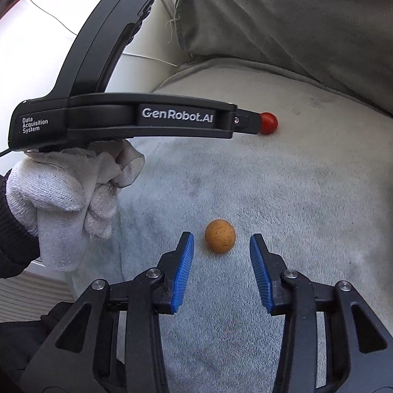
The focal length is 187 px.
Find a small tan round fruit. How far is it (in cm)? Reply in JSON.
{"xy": [220, 236], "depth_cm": 14.2}
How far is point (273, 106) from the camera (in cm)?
21.3
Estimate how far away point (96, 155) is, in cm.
9.6
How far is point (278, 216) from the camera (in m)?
0.154
